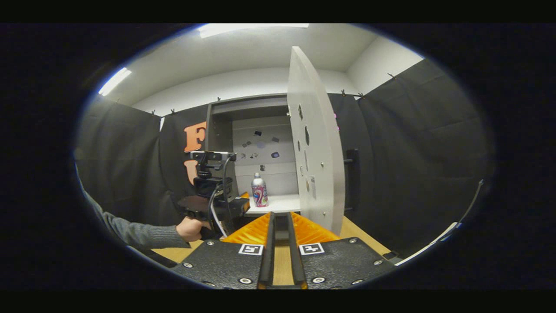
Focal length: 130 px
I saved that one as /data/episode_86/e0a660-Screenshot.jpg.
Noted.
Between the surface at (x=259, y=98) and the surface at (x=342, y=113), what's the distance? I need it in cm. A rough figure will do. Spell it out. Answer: seventy-nine centimetres
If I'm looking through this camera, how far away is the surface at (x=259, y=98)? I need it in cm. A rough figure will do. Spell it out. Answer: forty-nine centimetres
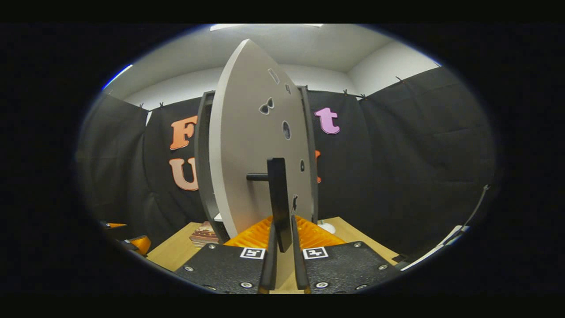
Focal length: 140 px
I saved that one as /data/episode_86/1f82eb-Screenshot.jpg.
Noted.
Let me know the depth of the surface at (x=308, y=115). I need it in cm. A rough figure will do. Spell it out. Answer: forty-three centimetres
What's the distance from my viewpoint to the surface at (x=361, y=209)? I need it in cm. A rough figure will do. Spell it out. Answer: one hundred three centimetres
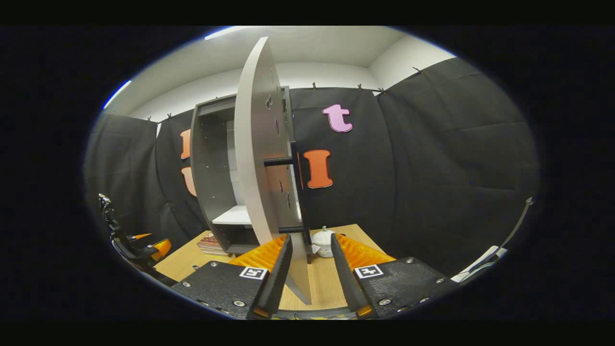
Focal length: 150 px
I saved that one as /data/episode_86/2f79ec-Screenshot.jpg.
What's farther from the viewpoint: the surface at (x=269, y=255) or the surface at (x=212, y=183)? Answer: the surface at (x=212, y=183)
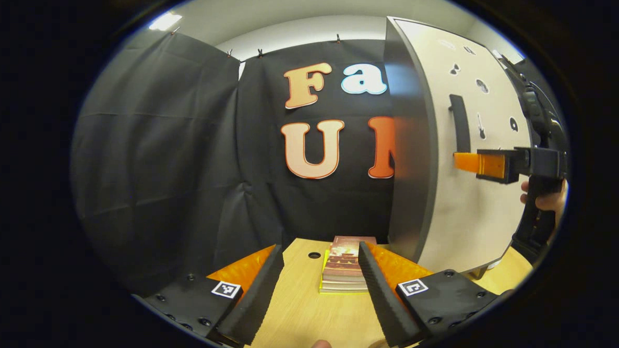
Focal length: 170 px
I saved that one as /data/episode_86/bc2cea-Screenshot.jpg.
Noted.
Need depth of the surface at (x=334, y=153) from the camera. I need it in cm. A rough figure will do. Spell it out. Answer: seventy-eight centimetres
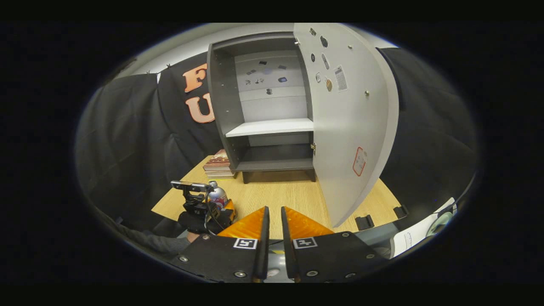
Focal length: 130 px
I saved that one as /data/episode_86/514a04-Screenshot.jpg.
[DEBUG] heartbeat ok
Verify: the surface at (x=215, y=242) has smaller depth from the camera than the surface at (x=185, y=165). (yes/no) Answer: yes
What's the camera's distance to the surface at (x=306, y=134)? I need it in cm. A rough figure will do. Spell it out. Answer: eighty-two centimetres
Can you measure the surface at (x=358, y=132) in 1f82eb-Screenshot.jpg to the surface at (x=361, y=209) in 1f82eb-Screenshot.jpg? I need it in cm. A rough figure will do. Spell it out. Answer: seventy-nine centimetres
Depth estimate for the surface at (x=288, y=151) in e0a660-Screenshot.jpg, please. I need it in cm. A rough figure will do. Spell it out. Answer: eighty-one centimetres
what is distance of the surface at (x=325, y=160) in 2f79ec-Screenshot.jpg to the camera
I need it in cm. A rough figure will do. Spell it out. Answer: one hundred centimetres
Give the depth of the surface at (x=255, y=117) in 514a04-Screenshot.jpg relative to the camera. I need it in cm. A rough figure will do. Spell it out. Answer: seventy-six centimetres
